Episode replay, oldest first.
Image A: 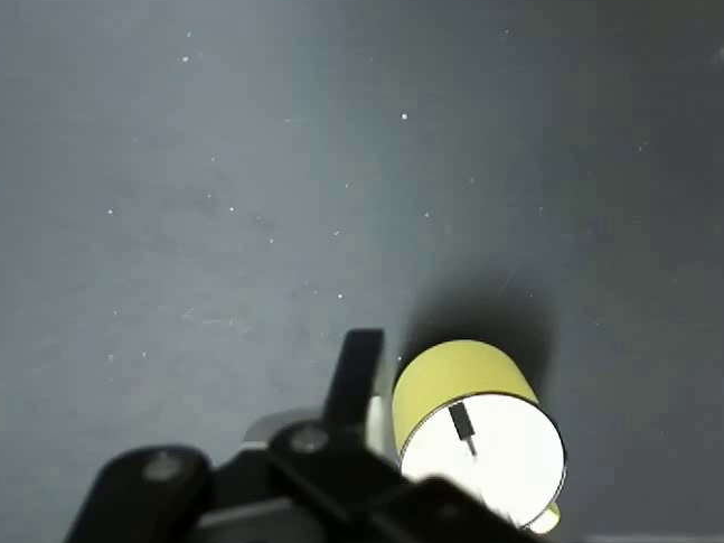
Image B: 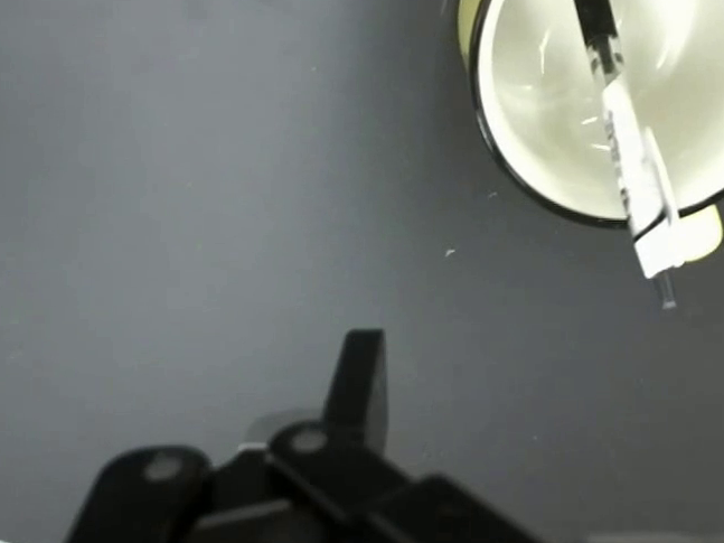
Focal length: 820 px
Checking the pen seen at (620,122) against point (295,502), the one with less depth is point (295,502).
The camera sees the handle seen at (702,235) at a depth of 25.2 centimeters.
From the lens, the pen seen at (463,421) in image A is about 47.4 centimeters away.
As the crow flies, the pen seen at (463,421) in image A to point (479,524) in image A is 39.2 centimeters.
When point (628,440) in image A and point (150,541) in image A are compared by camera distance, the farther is point (628,440) in image A.
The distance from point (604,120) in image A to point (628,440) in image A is 22.3 centimeters.
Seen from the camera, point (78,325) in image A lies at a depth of 49.7 centimeters.
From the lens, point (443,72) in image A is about 45.8 centimeters away.
